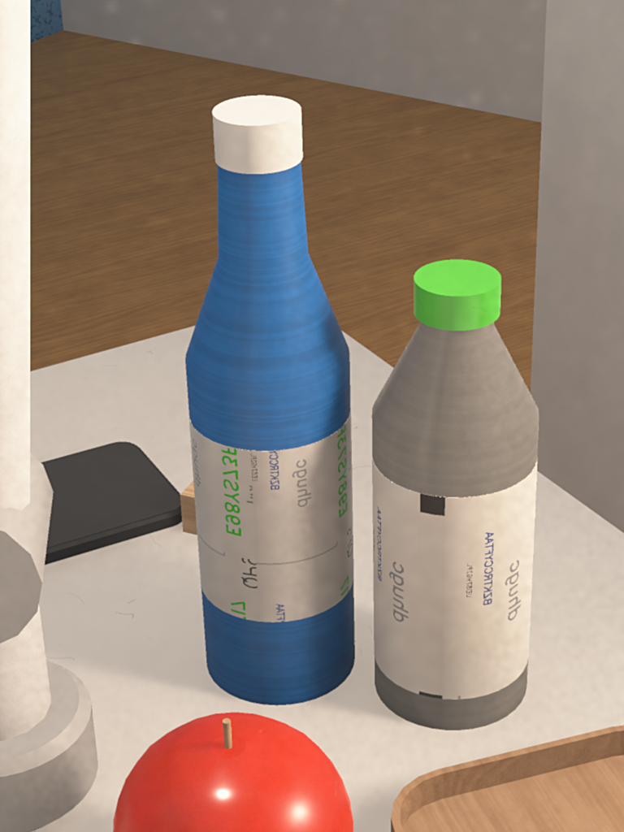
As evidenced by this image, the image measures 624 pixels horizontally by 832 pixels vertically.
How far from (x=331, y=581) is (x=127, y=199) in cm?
275.8

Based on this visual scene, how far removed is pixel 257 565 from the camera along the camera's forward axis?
63.4 cm

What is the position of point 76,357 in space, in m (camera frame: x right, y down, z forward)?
(-0.379, -0.095, 2.762)

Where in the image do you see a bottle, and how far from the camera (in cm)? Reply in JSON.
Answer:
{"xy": [453, 510], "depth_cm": 60.2}

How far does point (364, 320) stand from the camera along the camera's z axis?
285.0 cm

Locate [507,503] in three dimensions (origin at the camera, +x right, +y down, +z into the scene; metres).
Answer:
(0.069, 0.031, 0.607)

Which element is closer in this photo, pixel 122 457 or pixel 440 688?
pixel 440 688

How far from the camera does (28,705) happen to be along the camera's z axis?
1.966 ft

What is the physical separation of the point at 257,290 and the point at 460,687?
0.557 feet

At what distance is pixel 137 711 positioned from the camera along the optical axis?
26.20 inches

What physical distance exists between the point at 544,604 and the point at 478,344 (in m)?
0.171

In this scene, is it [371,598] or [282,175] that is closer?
[282,175]

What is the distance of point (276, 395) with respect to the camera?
59.9 centimetres

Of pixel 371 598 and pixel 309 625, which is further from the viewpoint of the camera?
pixel 371 598

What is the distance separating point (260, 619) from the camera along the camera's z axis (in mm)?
647

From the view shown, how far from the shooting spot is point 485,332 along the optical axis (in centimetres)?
59.1

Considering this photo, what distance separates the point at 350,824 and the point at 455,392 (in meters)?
0.149

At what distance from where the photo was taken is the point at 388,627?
2.110 feet
